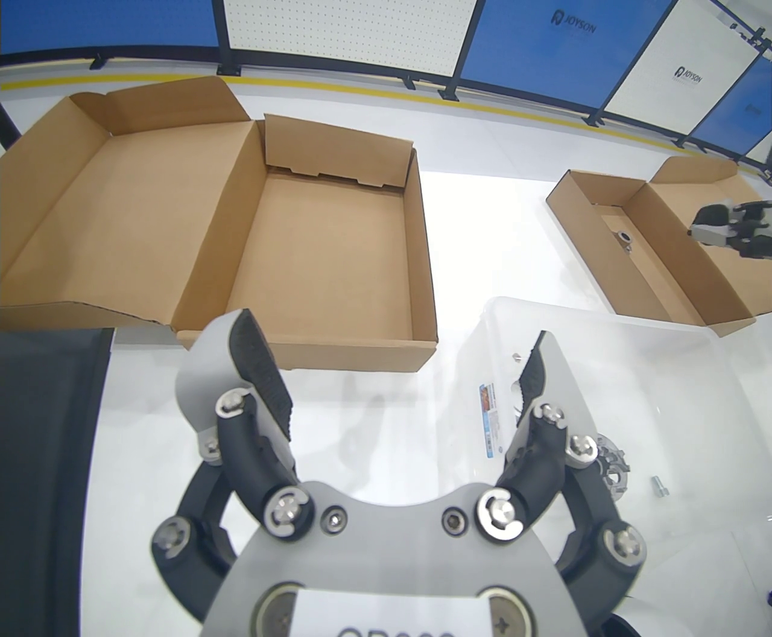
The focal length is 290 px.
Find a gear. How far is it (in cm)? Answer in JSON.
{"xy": [611, 467], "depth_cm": 24.1}
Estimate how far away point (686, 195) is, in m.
0.504
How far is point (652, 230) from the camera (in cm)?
50.9
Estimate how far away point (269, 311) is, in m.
0.321
